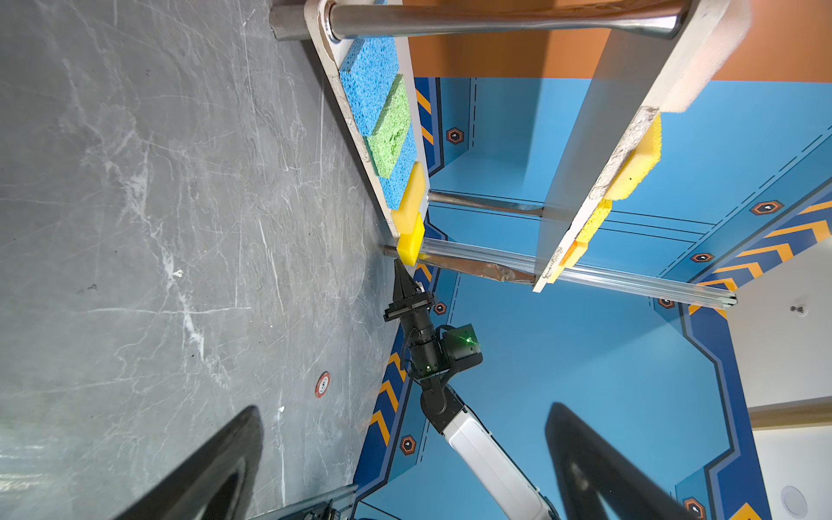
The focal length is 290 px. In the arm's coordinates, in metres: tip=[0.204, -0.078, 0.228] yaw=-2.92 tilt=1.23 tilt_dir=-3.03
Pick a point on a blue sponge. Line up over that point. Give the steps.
Blue sponge: pixel (394, 185)
Spot straight below the gripper: (6, 278)
Error right in the picture ~ 0.355 m
Error up in the picture ~ -0.063 m (measured in the arm's xy plane; from this camera angle, the point appears above the landing spot)
Picture right, in the arm's axes = (cos(yaw), sin(yaw)) = (cos(-2.92), sin(-2.92)) = (-0.976, -0.220)
Picture up, in the arm's axes = (-sin(yaw), cos(yaw)) = (0.220, -0.976)
Move = error right * picture right + error up * picture up = 0.355 * (-0.976, -0.220) + (-0.063) * (0.220, -0.976) = (-0.360, -0.017) m
New position = tip + move = (0.204, -0.078) + (-0.360, -0.017) = (-0.156, -0.095) m
Length of the move = sqrt((-0.360)**2 + (-0.017)**2) = 0.360 m
Lined up before the move (within 0.02 m)? 0.360 >= 0.02, so no
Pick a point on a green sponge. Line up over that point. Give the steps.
Green sponge: pixel (385, 141)
Spot straight below the gripper: (6, 278)
Error right in the picture ~ 0.317 m
Error up in the picture ~ 0.005 m
Picture right, in the arm's axes = (cos(yaw), sin(yaw)) = (cos(-2.92), sin(-2.92)) = (-0.976, -0.220)
Picture up, in the arm's axes = (-sin(yaw), cos(yaw)) = (0.220, -0.976)
Move = error right * picture right + error up * picture up = 0.317 * (-0.976, -0.220) + 0.005 * (0.220, -0.976) = (-0.308, -0.075) m
New position = tip + move = (0.204, -0.078) + (-0.308, -0.075) = (-0.104, -0.153) m
Length of the move = sqrt((-0.308)**2 + (-0.075)**2) = 0.317 m
Lined up before the move (within 0.02 m)? 0.317 >= 0.02, so no
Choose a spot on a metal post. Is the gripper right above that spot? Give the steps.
Metal post: pixel (377, 18)
Spot straight below the gripper: (6, 278)
Error right in the picture ~ 0.237 m
Error up in the picture ~ 0.119 m
Picture right, in the arm's axes = (cos(yaw), sin(yaw)) = (cos(-2.92), sin(-2.92)) = (-0.976, -0.220)
Picture up, in the arm's axes = (-sin(yaw), cos(yaw)) = (0.220, -0.976)
Move = error right * picture right + error up * picture up = 0.237 * (-0.976, -0.220) + 0.119 * (0.220, -0.976) = (-0.205, -0.168) m
New position = tip + move = (0.204, -0.078) + (-0.205, -0.168) = (-0.001, -0.246) m
Length of the move = sqrt((-0.205)**2 + (-0.168)**2) = 0.265 m
Lined up (within 0.02 m)? 0.265 >= 0.02, so no
